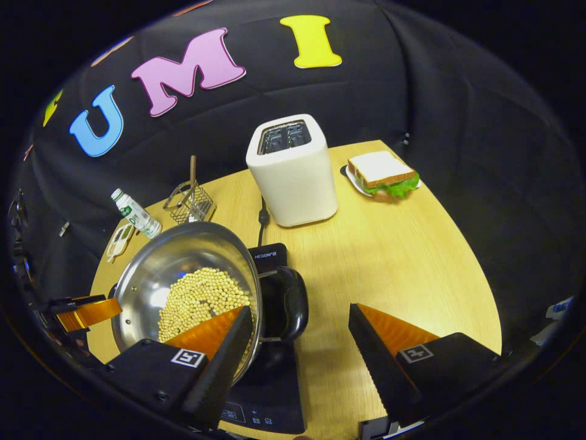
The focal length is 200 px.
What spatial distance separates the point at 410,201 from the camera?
328 millimetres

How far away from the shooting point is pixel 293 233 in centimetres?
36.3

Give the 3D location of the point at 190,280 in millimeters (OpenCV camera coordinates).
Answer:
(-165, 109, 270)

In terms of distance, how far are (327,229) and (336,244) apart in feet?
0.132

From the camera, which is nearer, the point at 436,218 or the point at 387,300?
the point at 387,300

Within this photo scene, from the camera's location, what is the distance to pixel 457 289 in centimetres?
19.3

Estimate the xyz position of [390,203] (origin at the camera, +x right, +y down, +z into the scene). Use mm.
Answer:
(187, -38, 341)

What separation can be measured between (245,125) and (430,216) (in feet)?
2.085

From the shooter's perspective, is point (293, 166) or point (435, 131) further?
point (435, 131)

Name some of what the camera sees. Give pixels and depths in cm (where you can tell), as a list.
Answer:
- plate [354, 181]: 39.0 cm
- white toaster [290, 171]: 27.3 cm
- black induction cooktop [269, 397]
- steel pot [162, 275]: 26.4 cm

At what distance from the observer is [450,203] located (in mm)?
664

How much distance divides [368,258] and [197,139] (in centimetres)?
69.2

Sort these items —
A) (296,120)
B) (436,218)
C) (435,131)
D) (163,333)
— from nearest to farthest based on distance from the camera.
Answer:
(163,333), (436,218), (296,120), (435,131)

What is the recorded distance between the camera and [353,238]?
12.47 inches

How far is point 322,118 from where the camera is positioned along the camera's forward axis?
2.057 feet

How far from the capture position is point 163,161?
0.621m

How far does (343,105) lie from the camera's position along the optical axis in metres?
0.591

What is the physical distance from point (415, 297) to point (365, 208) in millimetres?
204
